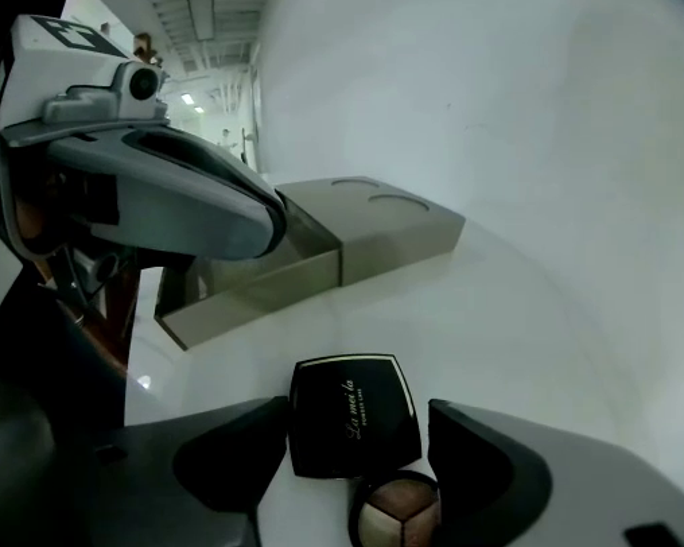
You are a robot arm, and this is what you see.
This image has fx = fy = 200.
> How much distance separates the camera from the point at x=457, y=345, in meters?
0.144 meters
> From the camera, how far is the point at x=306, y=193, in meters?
0.290 meters
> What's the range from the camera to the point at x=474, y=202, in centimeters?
34.2 centimeters
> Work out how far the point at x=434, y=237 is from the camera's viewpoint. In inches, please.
8.8 inches
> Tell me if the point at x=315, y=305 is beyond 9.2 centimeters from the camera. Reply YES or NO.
YES
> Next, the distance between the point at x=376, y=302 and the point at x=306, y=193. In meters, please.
0.199 meters
